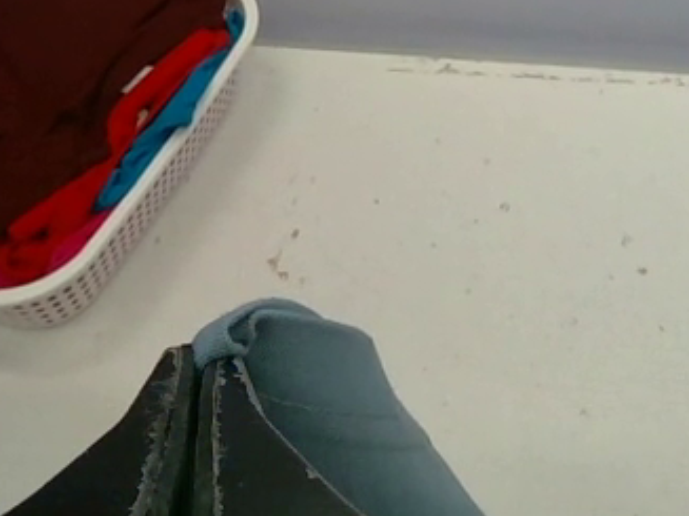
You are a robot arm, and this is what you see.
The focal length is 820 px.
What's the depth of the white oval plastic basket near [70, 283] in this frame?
About 533 millimeters

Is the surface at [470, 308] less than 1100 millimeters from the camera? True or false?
True

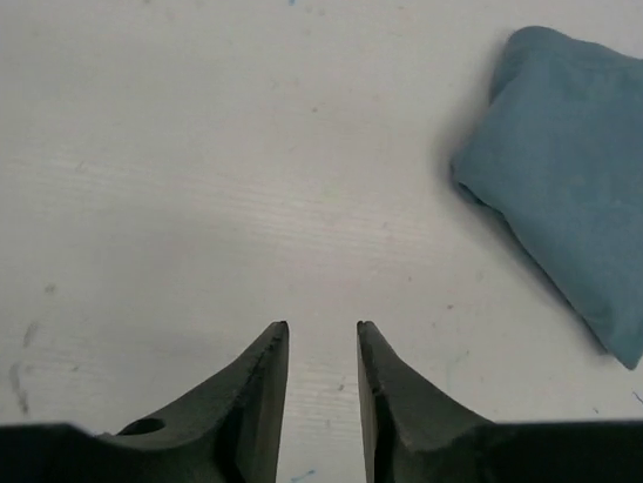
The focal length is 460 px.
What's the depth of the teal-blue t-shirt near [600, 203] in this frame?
About 274 millimeters

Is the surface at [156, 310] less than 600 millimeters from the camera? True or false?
True

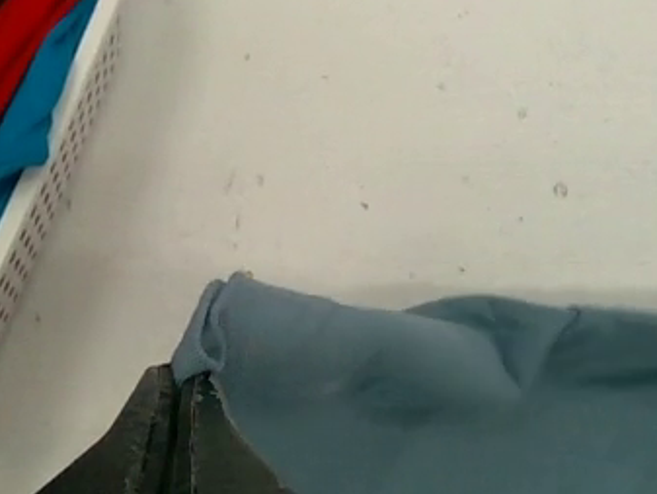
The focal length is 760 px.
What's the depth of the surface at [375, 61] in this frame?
About 424 millimeters

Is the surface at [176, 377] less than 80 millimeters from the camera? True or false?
False

